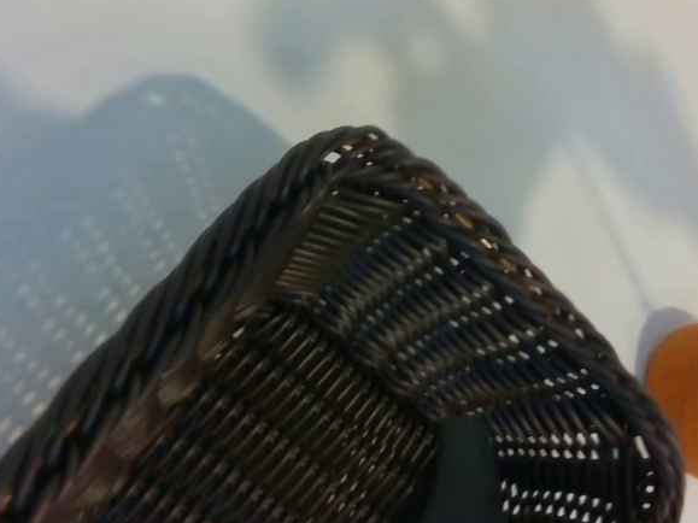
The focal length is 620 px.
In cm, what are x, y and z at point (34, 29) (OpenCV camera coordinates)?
(-11.6, -8.6, 23.4)

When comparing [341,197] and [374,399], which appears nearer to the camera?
[341,197]

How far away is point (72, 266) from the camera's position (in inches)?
9.05

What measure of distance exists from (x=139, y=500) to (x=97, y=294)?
0.243ft

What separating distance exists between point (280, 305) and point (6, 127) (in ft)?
0.385

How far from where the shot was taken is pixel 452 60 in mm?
329

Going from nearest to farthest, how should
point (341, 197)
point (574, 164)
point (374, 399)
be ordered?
point (341, 197), point (374, 399), point (574, 164)

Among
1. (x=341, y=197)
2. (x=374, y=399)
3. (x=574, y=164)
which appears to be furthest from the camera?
(x=574, y=164)

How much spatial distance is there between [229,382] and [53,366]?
0.200 ft

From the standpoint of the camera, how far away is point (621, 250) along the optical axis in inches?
14.69

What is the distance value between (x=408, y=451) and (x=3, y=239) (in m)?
0.178

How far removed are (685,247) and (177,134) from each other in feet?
1.074

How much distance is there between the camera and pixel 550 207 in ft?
1.144

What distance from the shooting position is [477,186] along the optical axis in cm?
32.6

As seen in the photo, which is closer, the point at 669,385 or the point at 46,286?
the point at 46,286

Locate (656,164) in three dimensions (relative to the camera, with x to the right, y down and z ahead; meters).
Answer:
(0.199, -0.063, 0.400)

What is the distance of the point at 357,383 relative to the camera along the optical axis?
0.265 m

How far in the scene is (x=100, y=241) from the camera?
235mm

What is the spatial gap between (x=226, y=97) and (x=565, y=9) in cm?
23.2

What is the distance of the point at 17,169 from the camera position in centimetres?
22.5

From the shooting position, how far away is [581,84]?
0.375m

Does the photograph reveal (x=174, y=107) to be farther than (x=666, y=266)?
No

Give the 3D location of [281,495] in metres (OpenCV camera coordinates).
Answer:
(-0.026, 0.090, 0.245)
